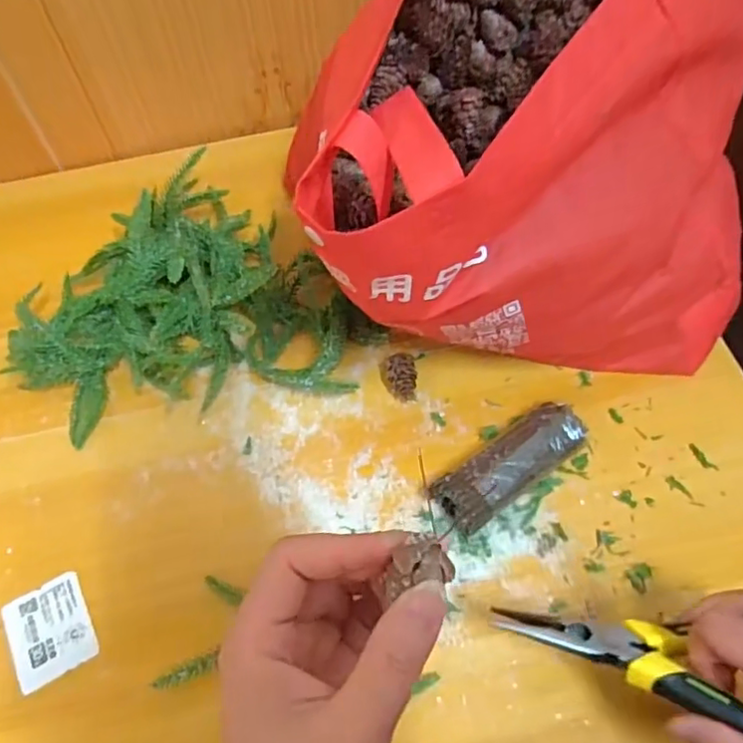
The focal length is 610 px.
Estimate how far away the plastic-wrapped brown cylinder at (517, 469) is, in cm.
39.5
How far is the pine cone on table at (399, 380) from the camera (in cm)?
43.7
